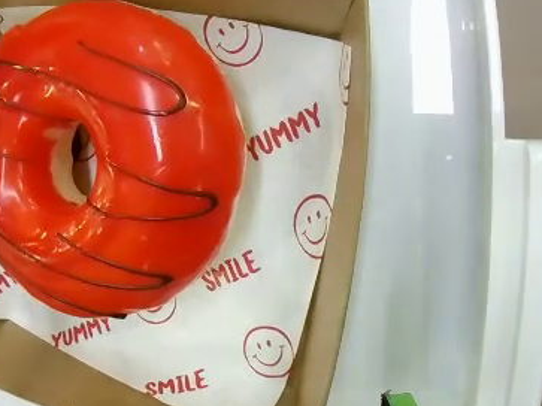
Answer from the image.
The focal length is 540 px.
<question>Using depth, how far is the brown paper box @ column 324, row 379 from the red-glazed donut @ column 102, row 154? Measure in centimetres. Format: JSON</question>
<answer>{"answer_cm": 8.6}</answer>
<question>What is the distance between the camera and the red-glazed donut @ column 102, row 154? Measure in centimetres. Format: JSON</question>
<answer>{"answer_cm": 13.2}</answer>
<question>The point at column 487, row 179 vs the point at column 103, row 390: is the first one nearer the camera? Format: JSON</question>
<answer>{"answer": true}</answer>
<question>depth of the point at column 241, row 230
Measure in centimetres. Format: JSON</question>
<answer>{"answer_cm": 16.0}</answer>
